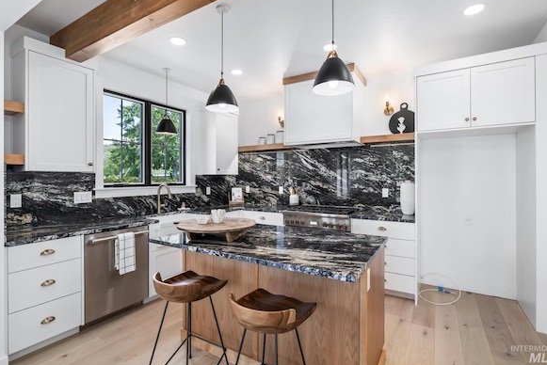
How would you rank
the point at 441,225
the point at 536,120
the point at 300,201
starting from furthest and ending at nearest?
the point at 300,201 → the point at 441,225 → the point at 536,120

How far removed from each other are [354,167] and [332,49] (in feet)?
7.22

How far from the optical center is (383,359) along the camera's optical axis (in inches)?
79.2

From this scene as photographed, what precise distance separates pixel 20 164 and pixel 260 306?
2.25 metres

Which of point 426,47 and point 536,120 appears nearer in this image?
point 536,120

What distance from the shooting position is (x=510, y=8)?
2.17 metres

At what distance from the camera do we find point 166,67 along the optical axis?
343 centimetres

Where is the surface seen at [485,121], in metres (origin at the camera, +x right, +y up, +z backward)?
(1.95, 0.56, -2.62)

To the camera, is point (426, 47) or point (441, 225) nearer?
point (426, 47)

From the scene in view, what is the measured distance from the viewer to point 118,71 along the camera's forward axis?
3.28 meters

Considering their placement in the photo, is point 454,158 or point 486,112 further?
point 454,158

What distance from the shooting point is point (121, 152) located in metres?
3.46

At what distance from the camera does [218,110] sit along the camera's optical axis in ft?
7.73

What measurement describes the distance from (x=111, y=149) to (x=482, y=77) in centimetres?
390

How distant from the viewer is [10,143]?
8.19 ft

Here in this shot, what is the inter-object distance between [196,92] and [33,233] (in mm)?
2744

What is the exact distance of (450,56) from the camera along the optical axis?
306 cm

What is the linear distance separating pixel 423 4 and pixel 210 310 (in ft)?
9.15

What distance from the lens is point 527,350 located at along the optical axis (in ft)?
7.08

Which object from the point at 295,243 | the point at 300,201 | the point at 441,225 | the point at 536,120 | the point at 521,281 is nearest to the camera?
the point at 295,243

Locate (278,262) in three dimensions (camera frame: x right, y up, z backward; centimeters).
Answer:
(2, -41, -147)

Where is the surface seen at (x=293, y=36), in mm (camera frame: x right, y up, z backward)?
(185, 1360, -2665)

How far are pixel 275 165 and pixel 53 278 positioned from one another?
2.97m
